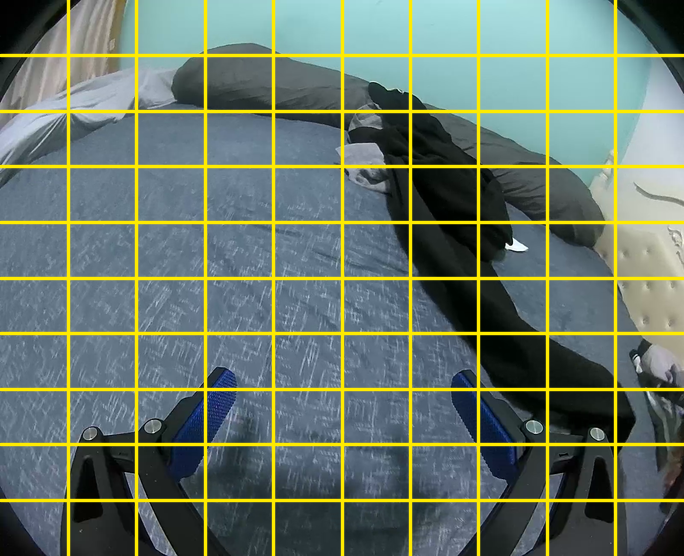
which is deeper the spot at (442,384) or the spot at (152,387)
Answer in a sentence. Depth comparison of the spot at (442,384) and the spot at (152,387): the farther is the spot at (442,384).
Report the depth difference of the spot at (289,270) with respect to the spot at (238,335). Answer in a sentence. Seen from the camera, the spot at (289,270) lies further off than the spot at (238,335) by about 64 millimetres.
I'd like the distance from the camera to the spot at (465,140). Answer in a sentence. The z-distance from the camera to the spot at (465,140) is 707 millimetres.
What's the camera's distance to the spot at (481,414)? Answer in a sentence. The spot at (481,414) lies at roughly 80 millimetres from the camera.
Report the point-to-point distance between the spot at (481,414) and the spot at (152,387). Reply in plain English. Straight-line distance, the spot at (481,414) to the spot at (152,387): 198 millimetres.
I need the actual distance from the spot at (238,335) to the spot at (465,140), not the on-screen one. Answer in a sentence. Taking depth into account, the spot at (238,335) and the spot at (465,140) are 890 millimetres apart.
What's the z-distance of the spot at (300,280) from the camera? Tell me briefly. The depth at the spot at (300,280) is 253 millimetres.
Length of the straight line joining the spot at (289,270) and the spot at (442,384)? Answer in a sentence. Going straight from the spot at (289,270) to the spot at (442,384) covers 183 millimetres.
